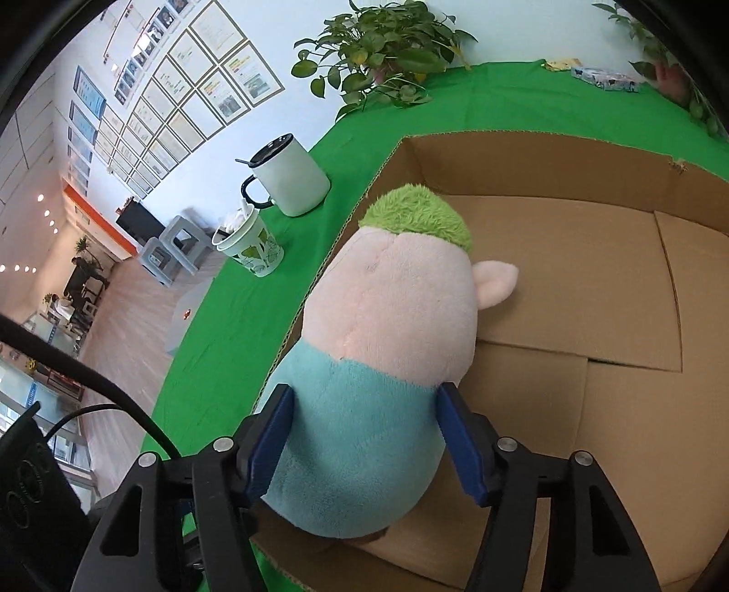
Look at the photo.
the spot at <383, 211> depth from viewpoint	138mm
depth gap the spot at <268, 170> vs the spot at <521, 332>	158mm
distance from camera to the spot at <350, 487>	92mm
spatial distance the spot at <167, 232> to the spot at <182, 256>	296mm
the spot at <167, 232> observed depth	2204mm
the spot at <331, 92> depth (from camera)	900mm
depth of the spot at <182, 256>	2369mm
